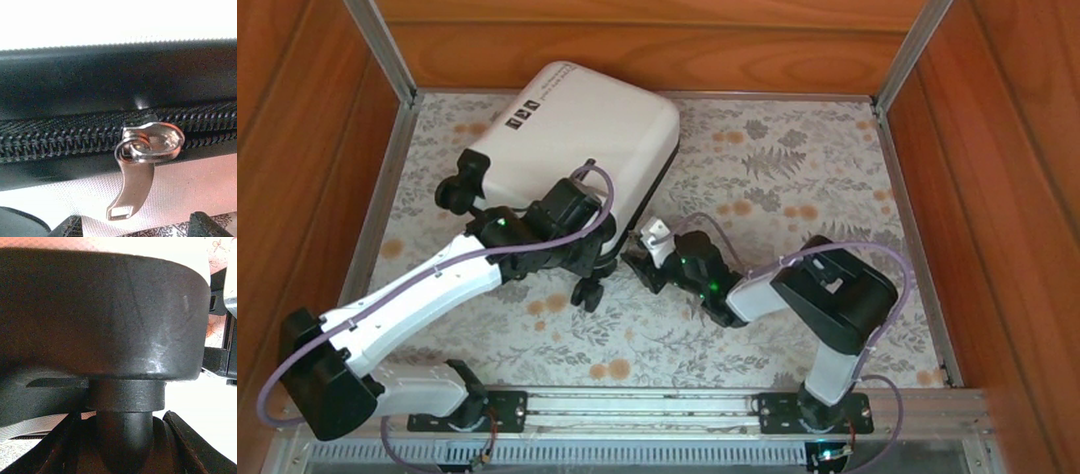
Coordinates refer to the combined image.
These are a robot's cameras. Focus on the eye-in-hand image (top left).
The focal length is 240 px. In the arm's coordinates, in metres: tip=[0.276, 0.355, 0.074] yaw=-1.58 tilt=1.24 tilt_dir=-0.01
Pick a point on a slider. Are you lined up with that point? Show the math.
Slider: at (154, 140)
Where the gripper would land, going straight down: (136, 224)
Offset right in the image ≈ 0.006 m
Offset up in the image ≈ 0.007 m
Image right, in the arm's axes = (cos(yaw), sin(yaw)) = (cos(-1.58), sin(-1.58)) = (-0.009, -1.000)
Image up, in the arm's axes = (-sin(yaw), cos(yaw)) = (1.000, -0.009)
Move = offset right * image right + offset up * image up = 0.006 * (-0.009, -1.000) + 0.007 * (1.000, -0.009) = (0.007, -0.006) m
Goal = tip + move = (0.276, 0.355) + (0.007, -0.006) = (0.283, 0.349) m
Length of the move = sqrt(0.007^2 + (-0.006)^2) = 0.009 m
Lined up (within 0.02 m)? 0.009 < 0.02, so yes
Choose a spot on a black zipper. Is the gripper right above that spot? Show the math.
Black zipper: at (28, 143)
Where the gripper would land, going straight down: (136, 224)
Offset right in the image ≈ -0.030 m
Offset up in the image ≈ 0.003 m
Image right, in the arm's axes = (cos(yaw), sin(yaw)) = (cos(-1.58), sin(-1.58)) = (-0.009, -1.000)
Image up, in the arm's axes = (-sin(yaw), cos(yaw)) = (1.000, -0.009)
Move = offset right * image right + offset up * image up = -0.030 * (-0.009, -1.000) + 0.003 * (1.000, -0.009) = (0.003, 0.030) m
Goal = tip + move = (0.276, 0.355) + (0.003, 0.030) = (0.279, 0.385) m
Length of the move = sqrt(0.003^2 + 0.030^2) = 0.030 m
Lined up (within 0.02 m)? 0.030 >= 0.02, so no
